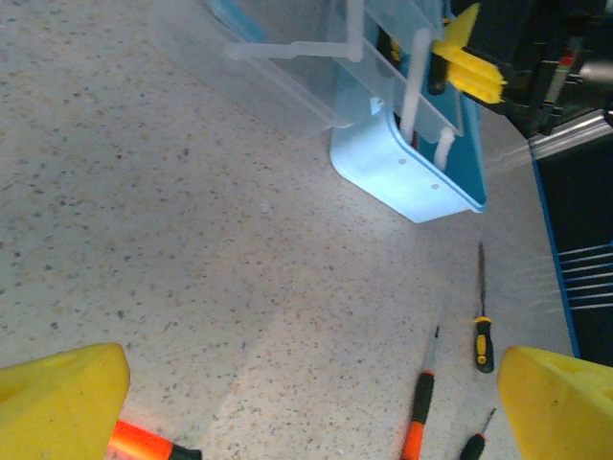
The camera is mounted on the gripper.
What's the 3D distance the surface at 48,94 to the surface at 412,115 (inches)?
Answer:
8.7
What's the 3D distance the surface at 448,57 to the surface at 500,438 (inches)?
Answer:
15.0
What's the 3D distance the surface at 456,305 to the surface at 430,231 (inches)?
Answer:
3.4
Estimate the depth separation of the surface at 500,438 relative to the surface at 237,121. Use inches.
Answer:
4.8
